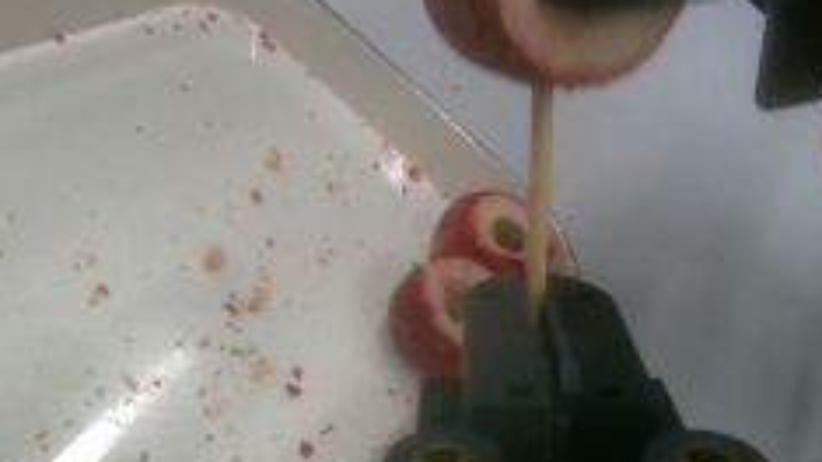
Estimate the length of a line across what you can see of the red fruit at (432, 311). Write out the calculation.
Real size ≈ 2.6 cm
Opposite edges: (415, 367), (449, 260)
Size in the image = sqrt((449 - 415)^2 + (367 - 260)^2) = 112 px
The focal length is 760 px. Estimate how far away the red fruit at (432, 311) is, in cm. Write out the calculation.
Distance = focal length * real size / size in the image = 760 * 2.6 / 112 = 17.6 cm
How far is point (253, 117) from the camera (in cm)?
20.6
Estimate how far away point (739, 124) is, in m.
0.355
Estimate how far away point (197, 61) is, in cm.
20.8
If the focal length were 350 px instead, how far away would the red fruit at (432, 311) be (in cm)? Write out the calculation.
Distance = focal length * real size / size in the image = 350 * 2.6 / 112 = 8.1 cm
